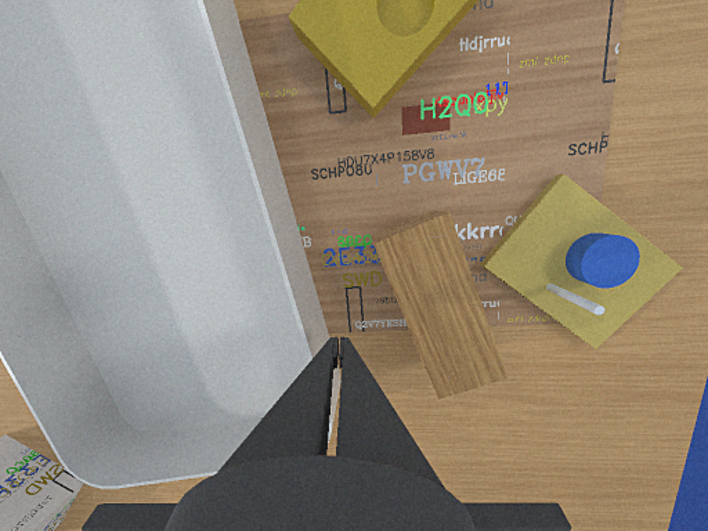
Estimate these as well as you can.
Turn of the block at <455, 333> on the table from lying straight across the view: 67 degrees
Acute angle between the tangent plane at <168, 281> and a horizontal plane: 0 degrees
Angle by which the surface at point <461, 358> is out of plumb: 90 degrees
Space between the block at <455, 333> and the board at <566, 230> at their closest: 17 mm
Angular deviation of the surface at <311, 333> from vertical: 1 degree
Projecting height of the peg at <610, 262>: 14 mm
